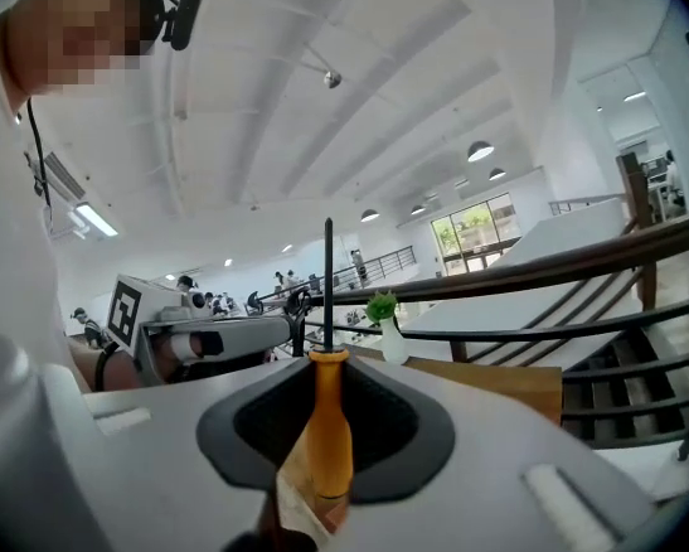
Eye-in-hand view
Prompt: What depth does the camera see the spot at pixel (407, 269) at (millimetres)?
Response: Approx. 6496mm

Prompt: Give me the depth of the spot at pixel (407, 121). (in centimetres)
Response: Approx. 317.9cm

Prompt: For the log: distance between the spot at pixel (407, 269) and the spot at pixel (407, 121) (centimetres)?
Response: Approx. 450.1cm

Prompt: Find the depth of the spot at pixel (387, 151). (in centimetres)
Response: Approx. 407.3cm

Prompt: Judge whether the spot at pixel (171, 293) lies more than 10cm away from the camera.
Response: Yes

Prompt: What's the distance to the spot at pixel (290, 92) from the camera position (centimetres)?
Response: Approx. 204.3cm

